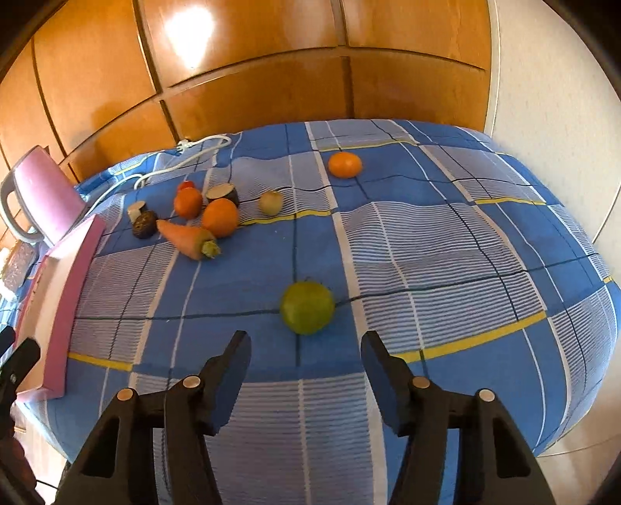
Which way should I slide the crop box to centre the carrot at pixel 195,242, left or right?
Left.
If I'm facing the camera, should I look to my right or left of the dark round fruit at pixel 143,228 to find the small tan fruit at pixel 270,202?
Left.
If the robot pushed the dark round fruit at pixel 143,228 sideways toward the green fruit at pixel 307,304, would it push to the left or right, as seen by the camera?
Right.
If you stood beside the camera facing the same way as the lens, which side is the carrot on, right or left?
Left.
To get the dark round fruit at pixel 143,228 sharp after focusing on the green fruit at pixel 307,304, would the focus have to move farther out?
Yes.
